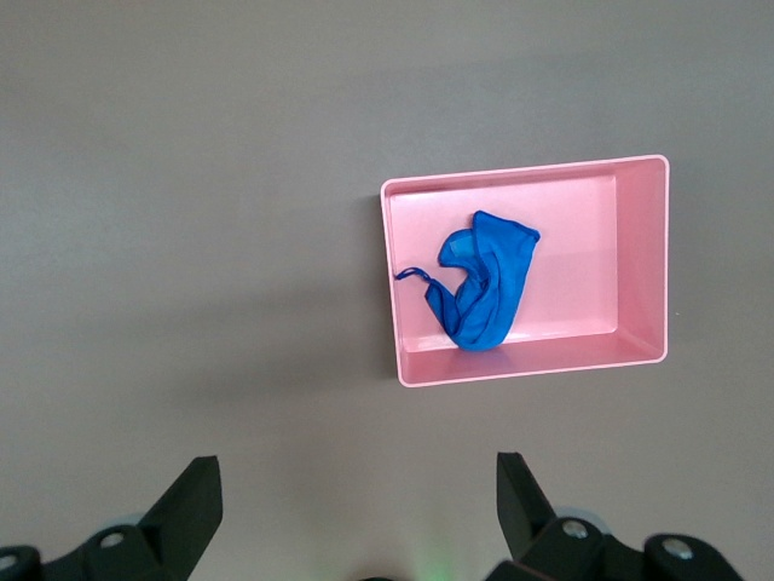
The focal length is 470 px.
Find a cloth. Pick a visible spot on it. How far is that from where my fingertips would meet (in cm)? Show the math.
Where the fingertips would meet: pixel (359, 462), depth ≈ 16.4 cm
Cloth: pixel (477, 315), depth ≈ 61.3 cm
Ahead = object depth - fingertip depth = 61.3 - 16.4 = 44.9 cm
Right of the fingertips ≈ 12.5 cm
Down from the fingertips ≈ -3.0 cm
Straight-line distance = √(ahead² + right² + down²) = √(44.9² + 12.5² + (-3.0)²) = 46.7 cm
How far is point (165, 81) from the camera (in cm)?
58.2
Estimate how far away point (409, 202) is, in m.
0.615
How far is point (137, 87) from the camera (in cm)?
58.3
